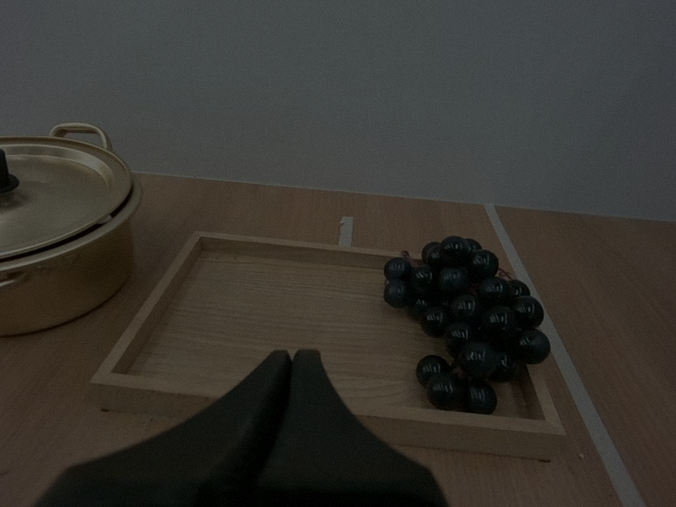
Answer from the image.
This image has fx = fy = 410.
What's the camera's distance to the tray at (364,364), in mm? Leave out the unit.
269

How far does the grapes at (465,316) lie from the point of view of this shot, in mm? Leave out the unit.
254

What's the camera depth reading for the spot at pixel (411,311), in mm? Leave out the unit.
297

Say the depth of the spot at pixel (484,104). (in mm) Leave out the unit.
420

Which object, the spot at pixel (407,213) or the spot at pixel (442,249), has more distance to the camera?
spot at pixel (407,213)

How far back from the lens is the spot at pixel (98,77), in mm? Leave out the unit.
430

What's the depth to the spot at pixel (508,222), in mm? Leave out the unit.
454

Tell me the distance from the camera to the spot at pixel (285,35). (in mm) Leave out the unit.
395

